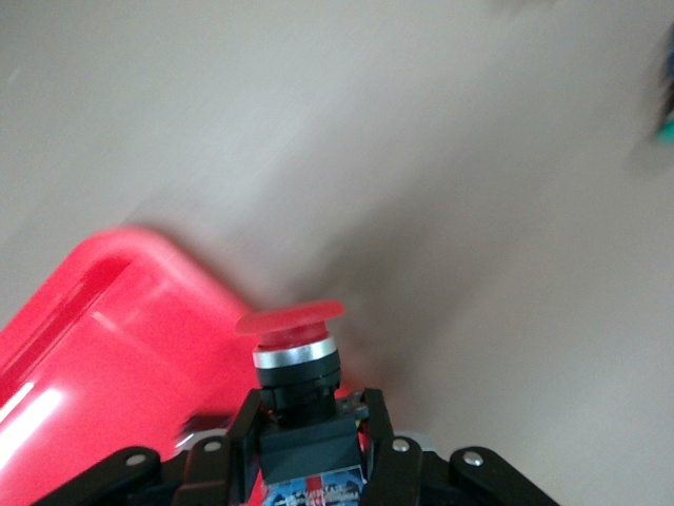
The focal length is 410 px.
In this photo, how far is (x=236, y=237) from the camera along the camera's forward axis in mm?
268

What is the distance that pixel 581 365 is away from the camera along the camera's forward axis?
308mm

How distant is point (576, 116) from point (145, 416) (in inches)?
14.24

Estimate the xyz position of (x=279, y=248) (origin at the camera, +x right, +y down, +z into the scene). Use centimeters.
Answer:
(-4.0, -0.6, 27.2)

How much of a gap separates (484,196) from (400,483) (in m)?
0.223

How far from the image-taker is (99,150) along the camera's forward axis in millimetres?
250

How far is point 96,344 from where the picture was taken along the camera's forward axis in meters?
0.272

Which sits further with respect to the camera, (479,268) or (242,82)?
(479,268)

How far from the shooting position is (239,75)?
249 millimetres

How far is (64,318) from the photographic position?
254 mm

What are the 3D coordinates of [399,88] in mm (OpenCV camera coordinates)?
(38, -108, 260)

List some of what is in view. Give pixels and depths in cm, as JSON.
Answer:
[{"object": "red tray", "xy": [106, 348], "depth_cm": 27.3}]

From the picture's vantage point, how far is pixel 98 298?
0.264m

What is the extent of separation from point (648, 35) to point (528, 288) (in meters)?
0.183

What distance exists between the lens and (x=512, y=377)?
0.306 metres

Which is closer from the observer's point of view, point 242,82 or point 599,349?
point 242,82

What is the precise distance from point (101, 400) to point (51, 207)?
13.4cm
